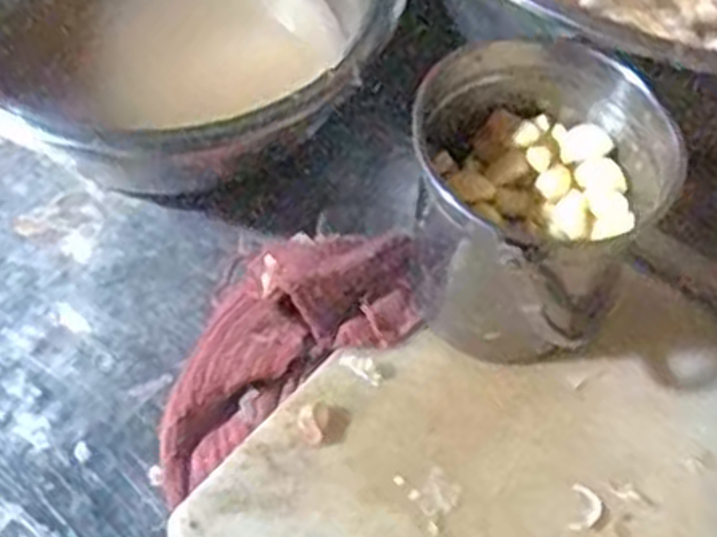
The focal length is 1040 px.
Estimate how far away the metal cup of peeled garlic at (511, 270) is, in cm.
57.1
